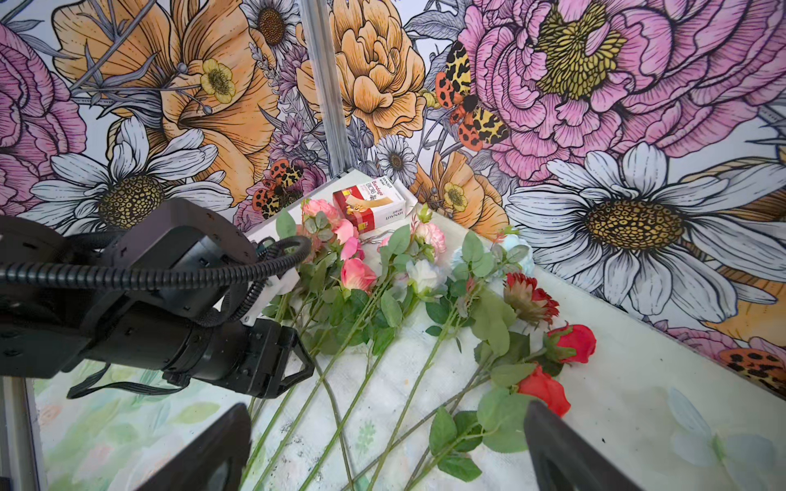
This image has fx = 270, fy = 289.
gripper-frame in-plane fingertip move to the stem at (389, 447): 0.002 meters to the right / 0.251 meters down.
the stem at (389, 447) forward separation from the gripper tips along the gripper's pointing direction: 0.138 meters.
